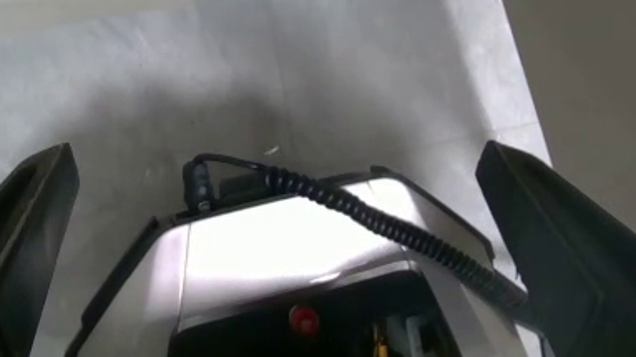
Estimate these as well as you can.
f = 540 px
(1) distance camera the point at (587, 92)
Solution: The camera is separated from the point at (587, 92) by 61.8 cm.
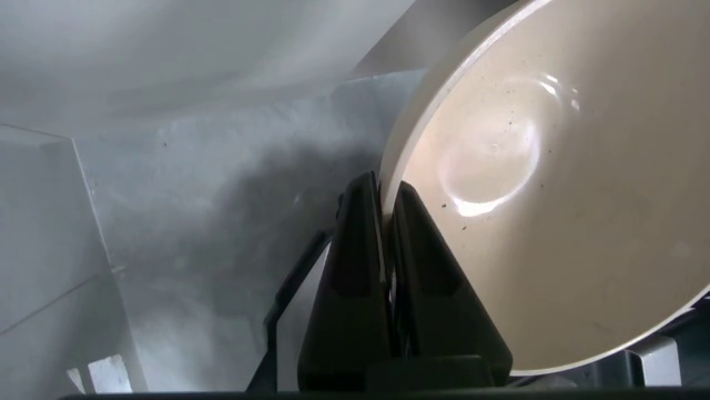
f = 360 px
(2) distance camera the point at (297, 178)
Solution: The camera is separated from the point at (297, 178) by 71.4 cm.
